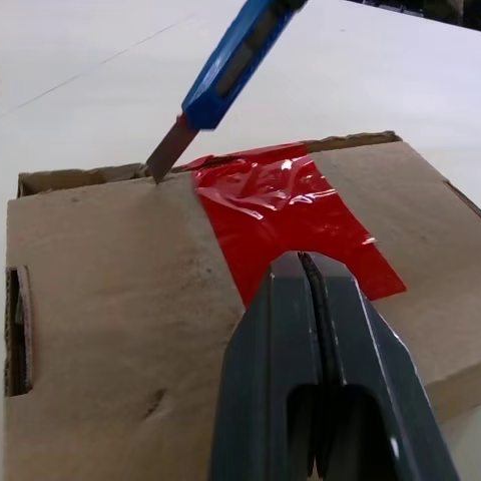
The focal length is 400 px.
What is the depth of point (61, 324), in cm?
9.8
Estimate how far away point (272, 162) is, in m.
0.148
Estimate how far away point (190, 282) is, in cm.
11.0
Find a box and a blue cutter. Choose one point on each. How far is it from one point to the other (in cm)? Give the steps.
Box: at (126, 308), depth ≈ 10.3 cm
Blue cutter: at (260, 22), depth ≈ 11.4 cm
Difference across the image ≈ 8.8 cm
Depth difference = 11.4 - 10.3 = 1.1 cm
Distance = √(difference across the image² + depth difference²) = √(8.8² + 1.1²) = 8.9 cm
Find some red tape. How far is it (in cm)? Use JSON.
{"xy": [269, 200], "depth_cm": 13.3}
